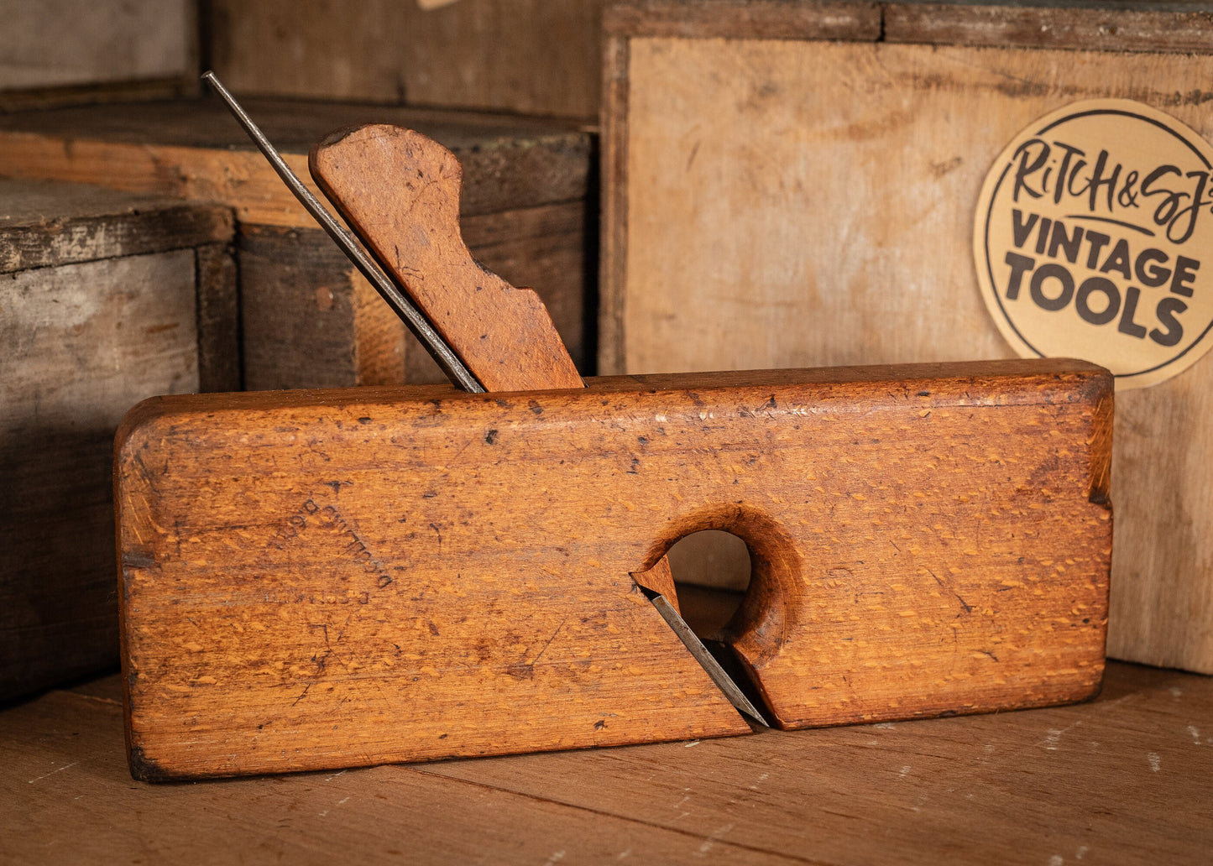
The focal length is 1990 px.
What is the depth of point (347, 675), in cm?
47.6
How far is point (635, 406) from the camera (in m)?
0.48
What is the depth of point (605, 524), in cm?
48.1
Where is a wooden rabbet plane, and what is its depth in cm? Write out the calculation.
Pixel: (581, 527)
Endpoints: (122, 534), (1105, 527)
Apparent span = sqrt((1105 - 122)**2 + (534 - 527)**2) = 983 px
Real span ~ 23.8 cm
Distance = focal length * real span / apparent span = 1990 * 23.8 / 983 = 48.2 cm
